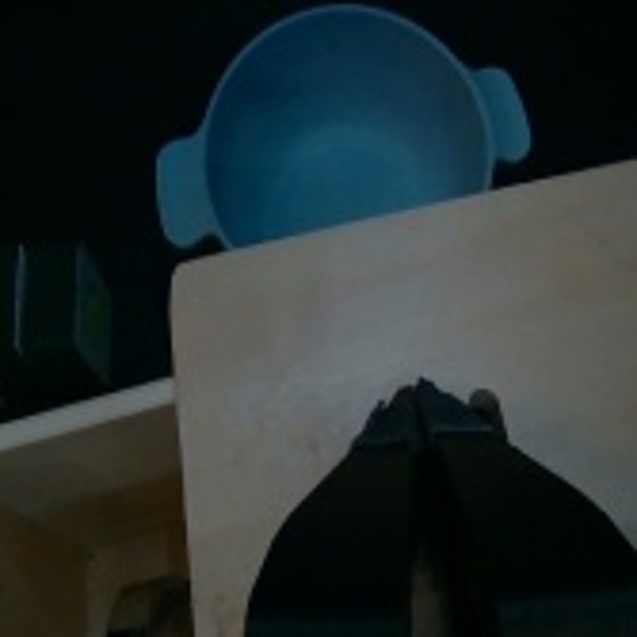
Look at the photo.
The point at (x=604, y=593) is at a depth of 6.8 cm.
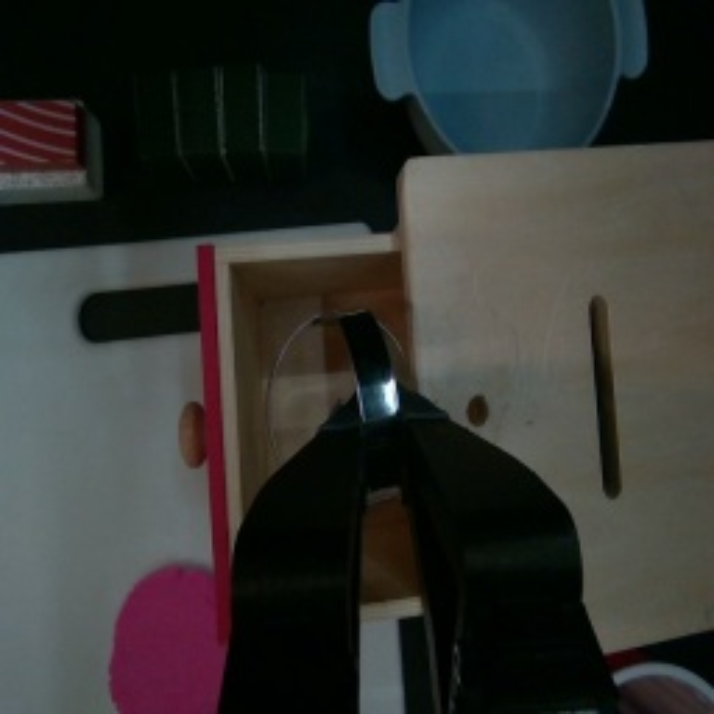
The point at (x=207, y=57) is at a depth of 27.3 cm.
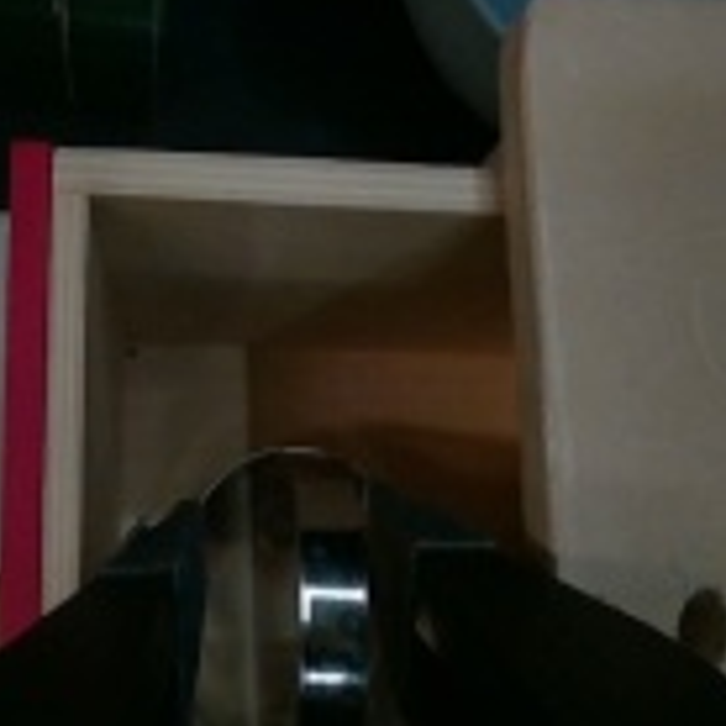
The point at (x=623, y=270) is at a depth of 11.9 cm.
